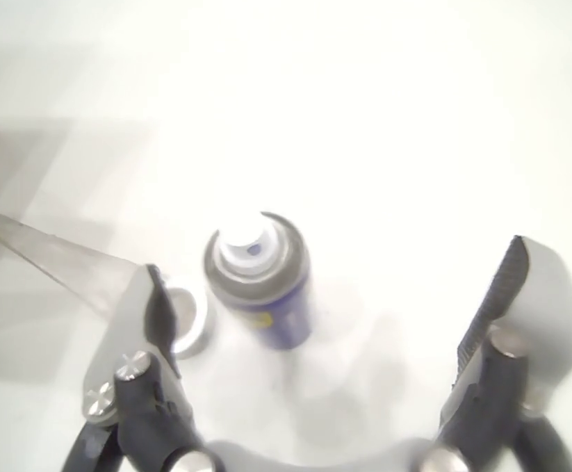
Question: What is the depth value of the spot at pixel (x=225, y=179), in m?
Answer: 0.284 meters.

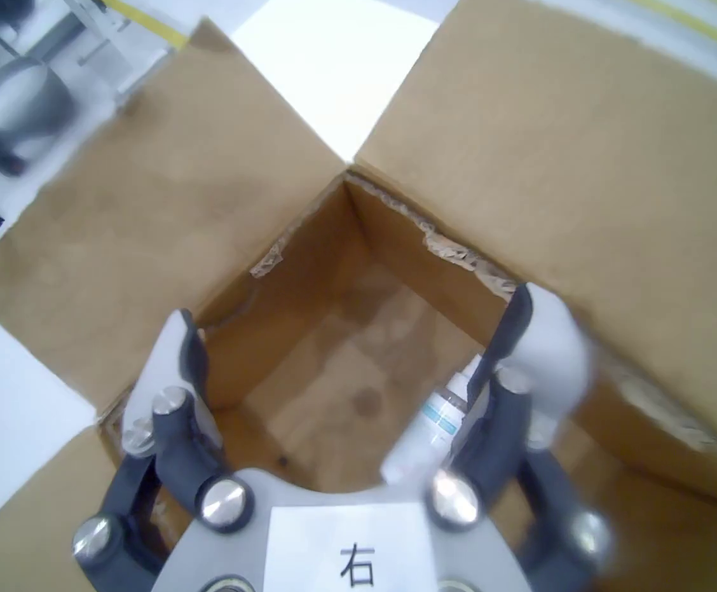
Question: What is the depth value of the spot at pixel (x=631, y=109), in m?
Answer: 0.132 meters.

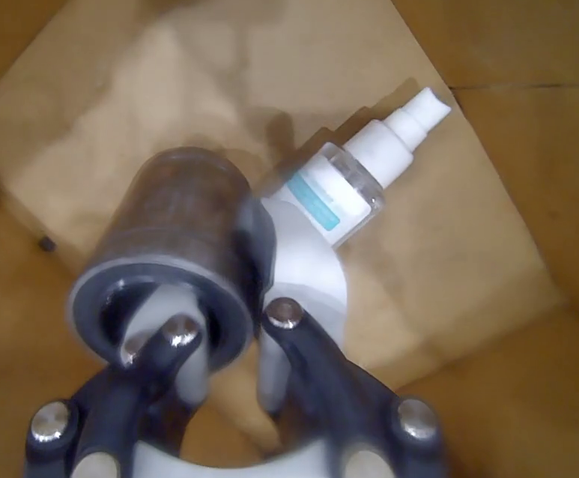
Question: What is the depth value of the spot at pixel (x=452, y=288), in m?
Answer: 0.218 meters.

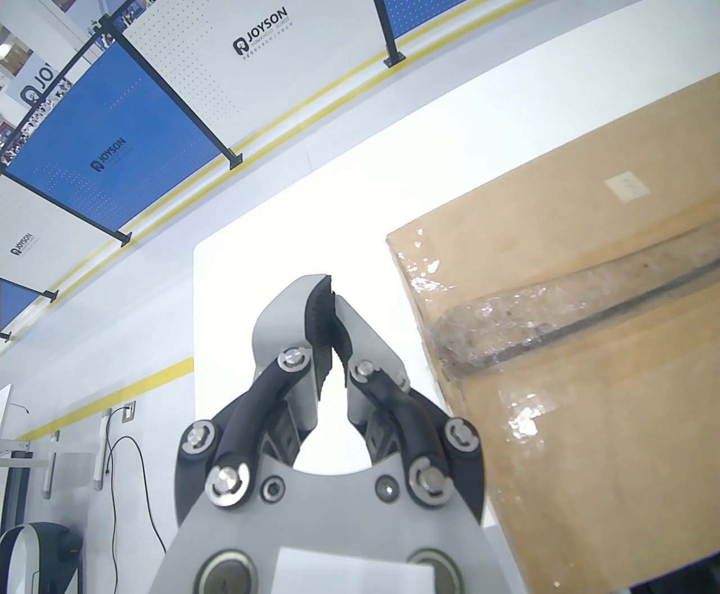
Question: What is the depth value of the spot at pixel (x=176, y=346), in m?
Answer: 1.732 meters.

